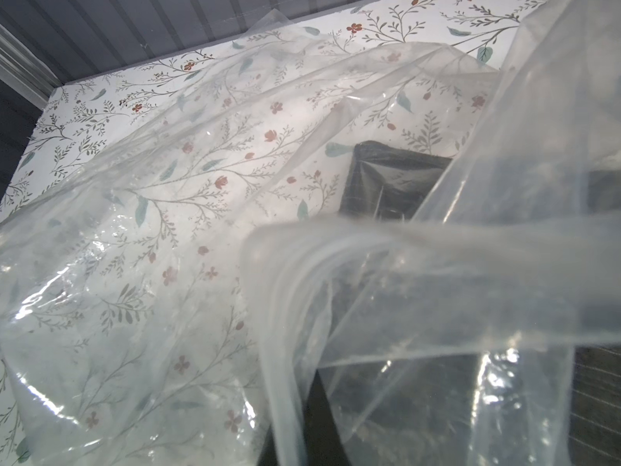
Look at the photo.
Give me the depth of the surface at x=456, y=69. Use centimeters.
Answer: Somewhere near 27.6 cm.
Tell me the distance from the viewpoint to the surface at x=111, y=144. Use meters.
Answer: I'd estimate 0.344 m.
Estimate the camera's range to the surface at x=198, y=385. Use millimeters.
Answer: That's 210 mm.
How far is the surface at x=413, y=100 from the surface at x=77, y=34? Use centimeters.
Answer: ~50.0 cm
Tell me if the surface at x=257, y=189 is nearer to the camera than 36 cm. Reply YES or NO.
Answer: YES
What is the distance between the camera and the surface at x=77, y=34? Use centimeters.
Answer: Roughly 38.5 cm.
